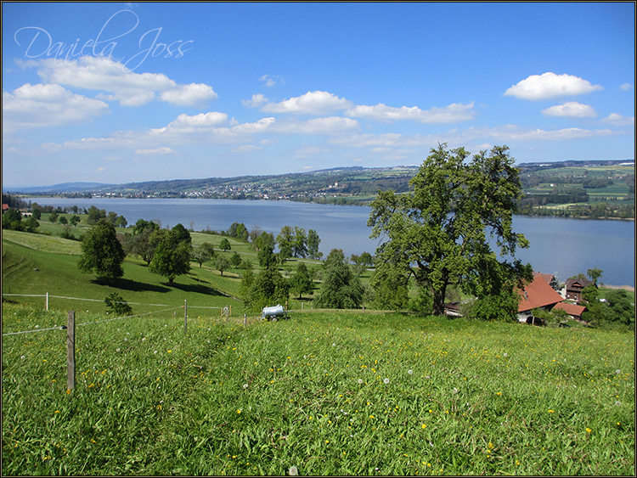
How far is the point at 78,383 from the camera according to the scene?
19.2 ft

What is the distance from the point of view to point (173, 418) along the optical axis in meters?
5.27

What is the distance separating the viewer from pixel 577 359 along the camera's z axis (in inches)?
356

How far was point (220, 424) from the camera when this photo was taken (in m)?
5.13

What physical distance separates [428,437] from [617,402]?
11.2 feet

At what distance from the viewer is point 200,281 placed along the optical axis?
64.8m

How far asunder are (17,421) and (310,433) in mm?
3890

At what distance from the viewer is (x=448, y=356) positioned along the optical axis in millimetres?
8633

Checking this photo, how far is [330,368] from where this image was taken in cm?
678

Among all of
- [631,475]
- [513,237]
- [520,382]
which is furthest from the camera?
[513,237]

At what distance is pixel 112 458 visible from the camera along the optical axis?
447cm

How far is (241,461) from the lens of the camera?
177 inches

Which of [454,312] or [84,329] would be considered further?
[454,312]

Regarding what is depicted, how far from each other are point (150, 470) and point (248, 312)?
26.4 metres

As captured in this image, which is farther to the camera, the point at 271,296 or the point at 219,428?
the point at 271,296

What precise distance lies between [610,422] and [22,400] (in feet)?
27.8

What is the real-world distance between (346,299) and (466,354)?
33.5m

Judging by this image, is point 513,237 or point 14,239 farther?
point 14,239

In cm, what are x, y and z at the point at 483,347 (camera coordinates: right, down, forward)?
(461, 303, 1015)

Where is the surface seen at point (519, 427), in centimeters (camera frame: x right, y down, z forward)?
(280, 263, 506)

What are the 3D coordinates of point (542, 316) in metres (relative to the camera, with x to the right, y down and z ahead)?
(29.91, 10.33, 48.59)

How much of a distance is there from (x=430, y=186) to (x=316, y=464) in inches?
627

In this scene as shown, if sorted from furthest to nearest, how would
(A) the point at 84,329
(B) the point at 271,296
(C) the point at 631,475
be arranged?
(B) the point at 271,296
(A) the point at 84,329
(C) the point at 631,475
